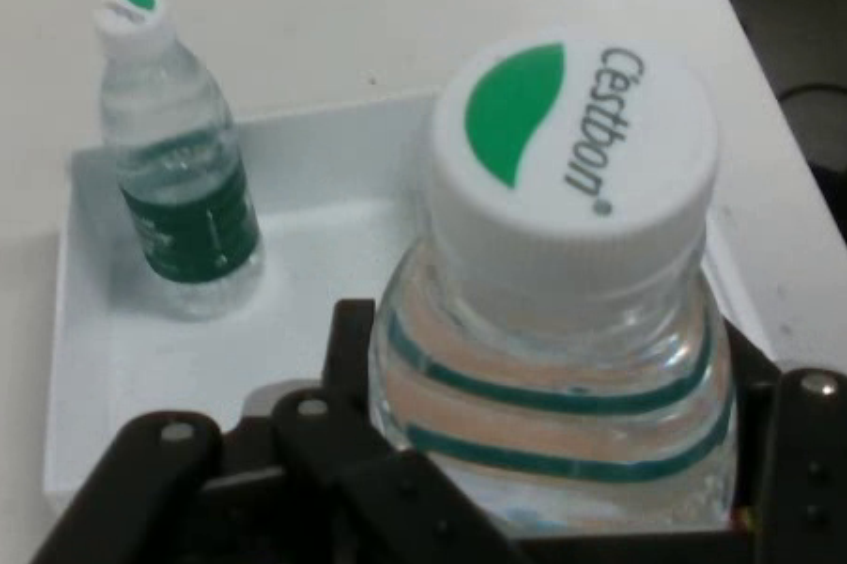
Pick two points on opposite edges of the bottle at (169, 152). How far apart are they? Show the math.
True size: about 5.6 cm
Edge pixels: (116, 171), (234, 131)
Apparent size = sqrt((234 - 116)^2 + (171 - 131)^2) = 125 px
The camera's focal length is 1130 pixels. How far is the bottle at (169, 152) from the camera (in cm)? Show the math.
Distance = focal length * true size / apparent size = 1130 * 5.6 / 125 = 50.6 cm
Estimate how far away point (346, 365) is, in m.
0.165
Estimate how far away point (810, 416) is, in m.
0.134
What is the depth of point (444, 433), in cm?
16.2
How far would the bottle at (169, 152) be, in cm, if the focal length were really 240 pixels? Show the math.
Distance = focal length * true size / apparent size = 240 * 5.6 / 125 = 10.8 cm
